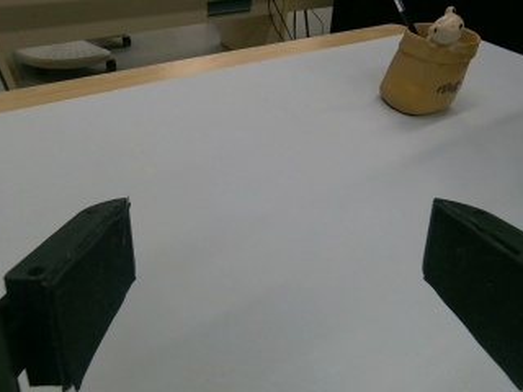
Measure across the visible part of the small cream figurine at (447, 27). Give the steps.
True span ≈ 2.6 cm
Opposite edges: (434, 23), (462, 32)
Span in the image = √((462 − 434)² + (32 − 23)²) = 29 px
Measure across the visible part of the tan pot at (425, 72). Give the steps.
True span ≈ 7.7 cm
Opposite edges: (395, 52), (462, 83)
Span in the image = √((462 − 395)² + (83 − 52)²) = 74 px
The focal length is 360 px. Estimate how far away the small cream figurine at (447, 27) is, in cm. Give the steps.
Distance = focal length × true span ÷ span in the image = 360 × 2.6 ÷ 29 = 32.3 cm
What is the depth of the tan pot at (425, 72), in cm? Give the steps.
Distance = focal length × true span ÷ span in the image = 360 × 7.7 ÷ 74 = 37.5 cm
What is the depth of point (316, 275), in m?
0.231
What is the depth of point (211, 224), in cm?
26.0
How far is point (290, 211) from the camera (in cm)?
27.3
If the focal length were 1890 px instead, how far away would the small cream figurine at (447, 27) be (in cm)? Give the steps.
Distance = focal length × true span ÷ span in the image = 1890 × 2.6 ÷ 29 = 169.4 cm
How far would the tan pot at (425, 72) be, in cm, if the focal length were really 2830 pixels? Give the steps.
Distance = focal length × true span ÷ span in the image = 2830 × 7.7 ÷ 74 = 294.5 cm
